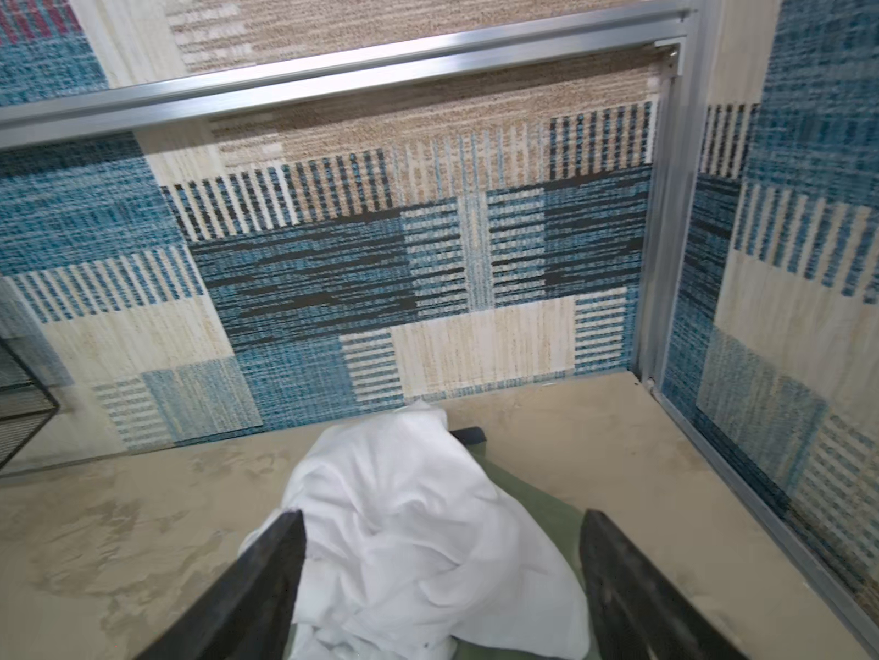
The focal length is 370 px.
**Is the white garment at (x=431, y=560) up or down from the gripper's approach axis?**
down

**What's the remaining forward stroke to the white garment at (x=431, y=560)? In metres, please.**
0.079 m

